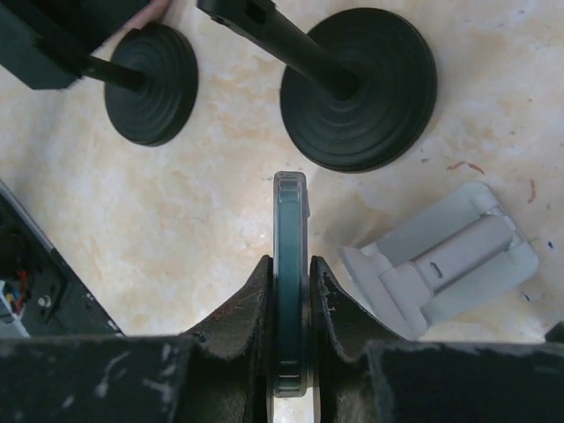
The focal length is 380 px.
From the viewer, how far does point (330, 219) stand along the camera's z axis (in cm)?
28.1

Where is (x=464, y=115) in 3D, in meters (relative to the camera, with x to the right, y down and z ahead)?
(0.116, -0.060, 0.233)

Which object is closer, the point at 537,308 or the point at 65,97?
the point at 537,308

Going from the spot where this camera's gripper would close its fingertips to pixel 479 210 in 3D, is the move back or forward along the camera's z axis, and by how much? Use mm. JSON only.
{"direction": "forward", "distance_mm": 68}

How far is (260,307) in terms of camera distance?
0.306 ft

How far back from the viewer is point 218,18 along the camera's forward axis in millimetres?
152

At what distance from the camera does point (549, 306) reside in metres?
0.211

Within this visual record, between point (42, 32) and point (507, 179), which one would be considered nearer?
point (42, 32)

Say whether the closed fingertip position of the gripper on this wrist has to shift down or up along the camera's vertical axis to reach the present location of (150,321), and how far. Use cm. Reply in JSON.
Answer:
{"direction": "down", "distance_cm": 8.7}

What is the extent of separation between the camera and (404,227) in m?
0.245

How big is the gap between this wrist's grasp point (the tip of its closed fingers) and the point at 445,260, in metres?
0.082

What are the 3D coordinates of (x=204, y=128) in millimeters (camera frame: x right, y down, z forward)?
(-67, -73, 342)

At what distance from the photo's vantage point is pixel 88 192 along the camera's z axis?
0.428 metres

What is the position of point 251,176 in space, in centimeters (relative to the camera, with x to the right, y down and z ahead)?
(-2.4, -2.9, 31.7)

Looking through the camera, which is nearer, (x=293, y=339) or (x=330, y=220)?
(x=293, y=339)

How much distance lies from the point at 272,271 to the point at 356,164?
0.513 ft

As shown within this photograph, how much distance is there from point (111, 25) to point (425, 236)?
0.207 metres

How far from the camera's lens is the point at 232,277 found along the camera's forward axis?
33.0 cm

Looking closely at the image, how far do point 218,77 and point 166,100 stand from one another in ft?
0.168

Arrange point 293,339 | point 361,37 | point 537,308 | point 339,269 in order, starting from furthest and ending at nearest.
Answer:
1. point 339,269
2. point 361,37
3. point 537,308
4. point 293,339

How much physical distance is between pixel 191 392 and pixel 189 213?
323mm

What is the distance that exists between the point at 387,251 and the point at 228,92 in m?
0.188

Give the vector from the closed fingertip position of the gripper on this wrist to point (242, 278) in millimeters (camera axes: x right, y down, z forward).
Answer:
(-38, 35, 175)

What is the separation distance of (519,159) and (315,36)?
0.158 m

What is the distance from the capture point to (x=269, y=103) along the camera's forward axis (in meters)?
0.307

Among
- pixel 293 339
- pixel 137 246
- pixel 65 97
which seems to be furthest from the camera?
pixel 65 97

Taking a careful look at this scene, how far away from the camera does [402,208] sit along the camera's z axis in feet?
0.833
